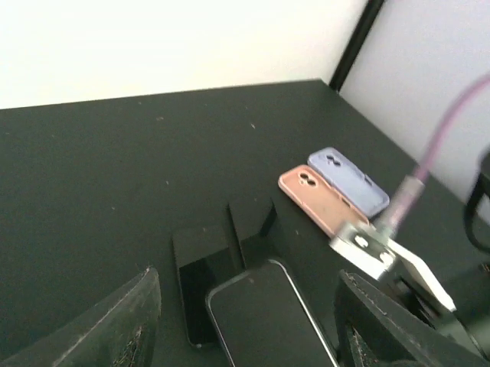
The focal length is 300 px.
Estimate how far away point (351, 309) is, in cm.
8.0
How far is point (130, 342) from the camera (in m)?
0.077
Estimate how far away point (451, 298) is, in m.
0.190
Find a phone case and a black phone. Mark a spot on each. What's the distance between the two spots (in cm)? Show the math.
Phone case: pixel (324, 204), depth ~ 49.0 cm
Black phone: pixel (266, 325), depth ~ 22.3 cm
Gap across the image ~ 13.4 cm
Depth gap = 49.0 - 22.3 = 26.7 cm
Distance = sqrt(gap across the image**2 + depth gap**2) = sqrt(13.4**2 + 26.7**2) = 29.9 cm
